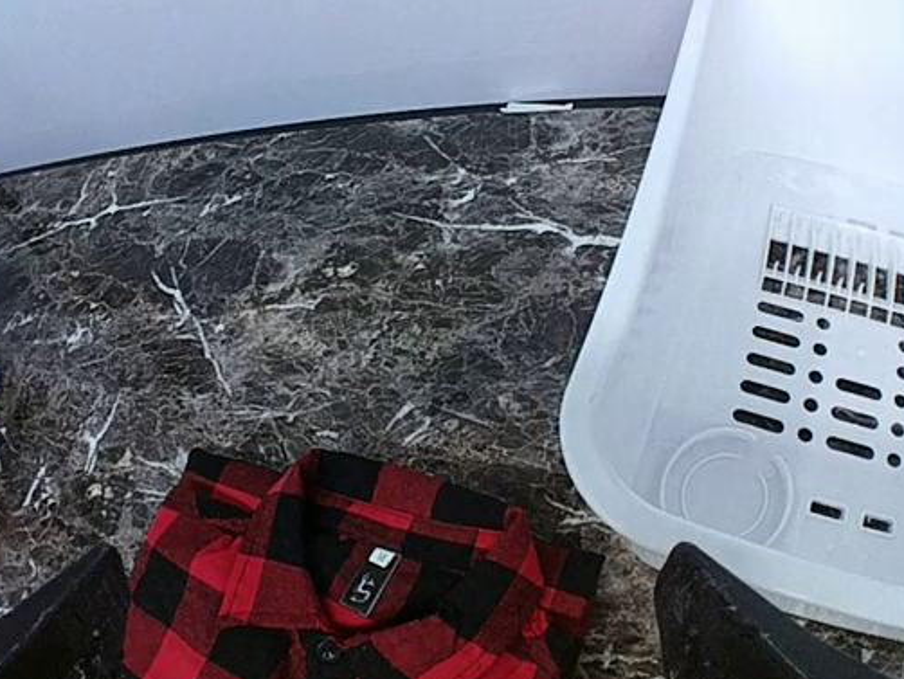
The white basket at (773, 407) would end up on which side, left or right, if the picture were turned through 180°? left
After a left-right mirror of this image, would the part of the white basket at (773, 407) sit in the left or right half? left
